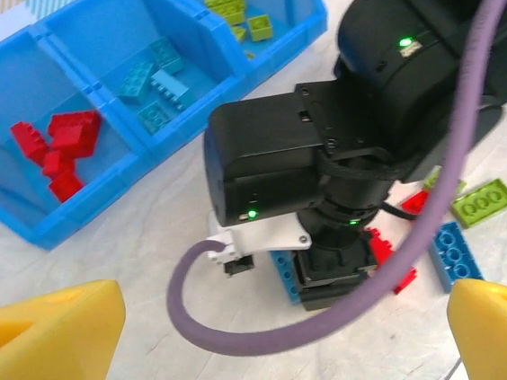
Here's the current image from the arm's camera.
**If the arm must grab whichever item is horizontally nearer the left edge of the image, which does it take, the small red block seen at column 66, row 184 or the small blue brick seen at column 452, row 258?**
the small red block

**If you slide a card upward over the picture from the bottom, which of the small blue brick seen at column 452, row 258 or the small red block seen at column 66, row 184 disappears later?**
the small red block

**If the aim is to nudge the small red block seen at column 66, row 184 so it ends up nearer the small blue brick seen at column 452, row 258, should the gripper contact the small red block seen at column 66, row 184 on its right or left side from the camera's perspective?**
left

